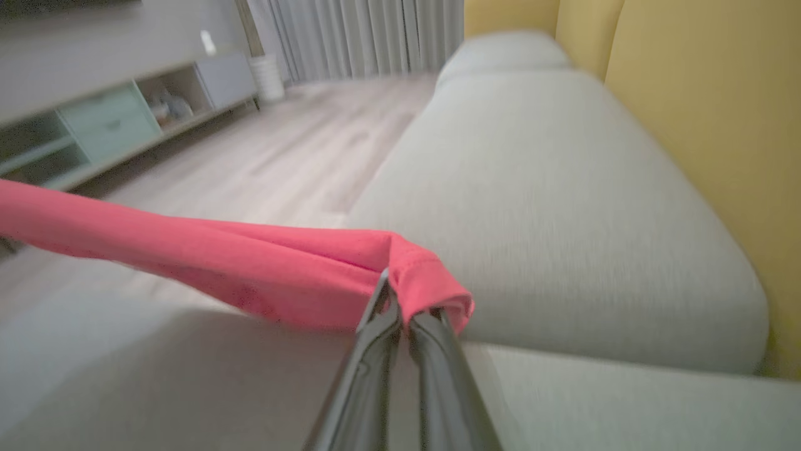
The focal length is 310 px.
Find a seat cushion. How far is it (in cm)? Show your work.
Location: (507, 51)
Opposite edges: (448, 61), (560, 46)
Span in the image = √((560 − 448)² + (61 − 46)²) = 113 px
Real span ≈ 52.6 cm
Depth = focal length × real span ÷ span in the image = 310 × 52.6 ÷ 113 = 144.3 cm
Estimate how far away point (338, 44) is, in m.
3.10
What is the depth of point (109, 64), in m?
1.83
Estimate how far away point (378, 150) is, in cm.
161.4
